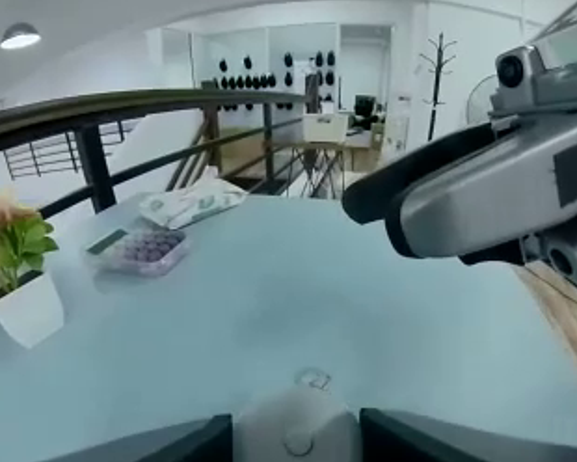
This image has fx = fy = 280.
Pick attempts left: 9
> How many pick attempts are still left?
There are 9 pick attempts left.
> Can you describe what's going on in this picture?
A pale blue tabletop fills most of the view, with a potted plant, a clear container and a white package on its left side, and part of a robotic device reaching in from the right. Behind it are a dark railing and a bright white room with a coat stand and rows of black objects on the wall.
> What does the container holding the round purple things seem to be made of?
It seems to be made of clear plastic.
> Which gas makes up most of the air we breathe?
Nitrogen makes up most of the air we breathe.
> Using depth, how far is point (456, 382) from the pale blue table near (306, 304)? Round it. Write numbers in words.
sixteen centimetres
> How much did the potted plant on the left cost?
I can't tell what the plant cost from a photo.
